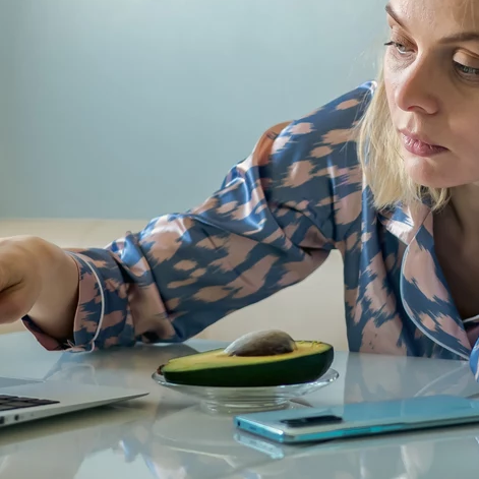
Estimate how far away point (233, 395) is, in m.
0.769
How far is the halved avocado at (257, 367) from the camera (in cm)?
77.7
